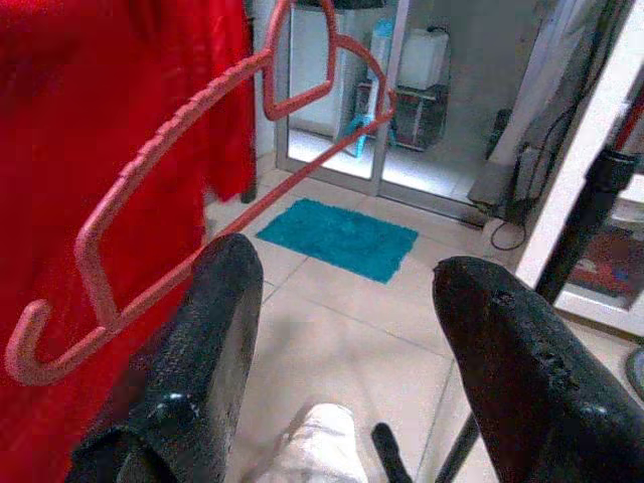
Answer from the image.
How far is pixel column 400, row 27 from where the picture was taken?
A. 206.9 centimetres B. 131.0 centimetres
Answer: B
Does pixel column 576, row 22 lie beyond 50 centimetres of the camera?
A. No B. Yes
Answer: B
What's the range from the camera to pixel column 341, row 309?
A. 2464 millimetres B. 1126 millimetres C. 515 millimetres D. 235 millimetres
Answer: B
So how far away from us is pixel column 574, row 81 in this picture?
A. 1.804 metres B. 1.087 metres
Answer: B
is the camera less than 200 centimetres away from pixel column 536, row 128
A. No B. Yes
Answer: B
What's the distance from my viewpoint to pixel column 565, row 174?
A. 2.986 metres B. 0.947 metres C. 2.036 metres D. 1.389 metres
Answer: B
